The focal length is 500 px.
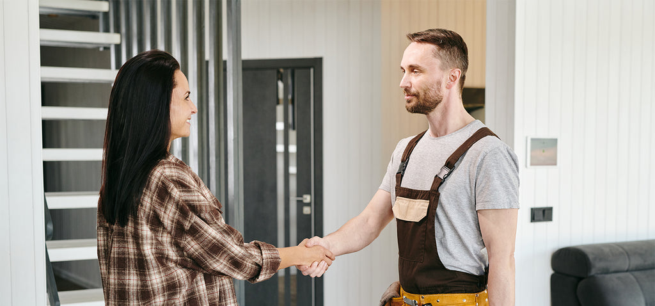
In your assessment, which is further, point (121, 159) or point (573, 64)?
point (573, 64)

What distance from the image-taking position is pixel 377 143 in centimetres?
402

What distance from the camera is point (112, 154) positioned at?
1321 millimetres

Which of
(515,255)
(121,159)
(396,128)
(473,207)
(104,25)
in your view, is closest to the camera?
(121,159)

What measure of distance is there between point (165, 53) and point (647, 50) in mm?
2853

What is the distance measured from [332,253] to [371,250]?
2.03m

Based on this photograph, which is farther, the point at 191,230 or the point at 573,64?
the point at 573,64

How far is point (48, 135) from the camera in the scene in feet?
20.1

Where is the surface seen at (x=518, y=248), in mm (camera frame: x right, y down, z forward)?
(1057, 526, 2773)

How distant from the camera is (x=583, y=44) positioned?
285 cm

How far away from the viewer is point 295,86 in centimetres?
407

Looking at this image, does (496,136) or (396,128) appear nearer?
(496,136)

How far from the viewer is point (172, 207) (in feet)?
4.32

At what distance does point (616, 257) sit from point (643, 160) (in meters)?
0.69

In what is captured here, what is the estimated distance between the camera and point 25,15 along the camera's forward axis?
189 centimetres

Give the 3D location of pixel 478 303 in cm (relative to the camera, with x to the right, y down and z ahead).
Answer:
(49, 49, 163)

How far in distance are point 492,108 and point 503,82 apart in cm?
16

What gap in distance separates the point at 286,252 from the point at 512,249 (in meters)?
0.75

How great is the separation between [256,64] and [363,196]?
1377 millimetres

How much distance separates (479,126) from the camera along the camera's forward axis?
5.74 feet

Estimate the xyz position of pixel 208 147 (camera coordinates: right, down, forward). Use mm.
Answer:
(-659, -30, 2781)

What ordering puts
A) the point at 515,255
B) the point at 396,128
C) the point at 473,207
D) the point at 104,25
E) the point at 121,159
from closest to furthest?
the point at 121,159 → the point at 473,207 → the point at 515,255 → the point at 104,25 → the point at 396,128

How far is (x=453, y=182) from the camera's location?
163 cm
